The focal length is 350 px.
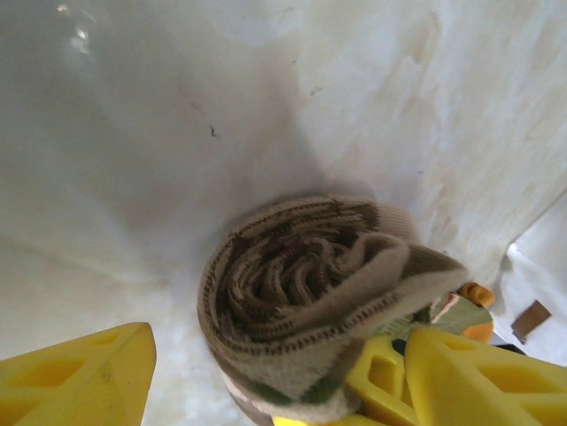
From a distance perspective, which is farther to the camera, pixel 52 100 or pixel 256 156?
pixel 256 156

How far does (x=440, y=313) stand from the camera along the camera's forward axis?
0.303 meters

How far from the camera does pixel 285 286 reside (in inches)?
4.32

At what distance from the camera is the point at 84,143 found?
0.069 metres

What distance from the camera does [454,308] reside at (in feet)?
1.009

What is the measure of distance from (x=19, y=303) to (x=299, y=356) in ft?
0.225

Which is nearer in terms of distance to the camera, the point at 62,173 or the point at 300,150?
the point at 62,173

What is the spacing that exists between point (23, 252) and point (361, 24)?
9.7cm

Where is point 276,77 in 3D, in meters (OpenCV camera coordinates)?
(0.000, -0.034, 0.085)

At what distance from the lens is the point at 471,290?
33.3cm

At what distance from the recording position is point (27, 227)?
0.072 metres

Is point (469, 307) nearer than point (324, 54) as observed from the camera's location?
No

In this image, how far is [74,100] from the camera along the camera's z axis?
0.209 feet

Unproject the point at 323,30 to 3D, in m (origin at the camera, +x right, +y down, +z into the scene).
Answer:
(0.011, -0.045, 0.085)

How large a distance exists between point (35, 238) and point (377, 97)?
0.330 ft

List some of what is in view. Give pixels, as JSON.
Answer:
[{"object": "argyle sock", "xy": [301, 294]}]

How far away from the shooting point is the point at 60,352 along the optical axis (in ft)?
0.240

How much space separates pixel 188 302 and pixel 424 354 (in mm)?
73
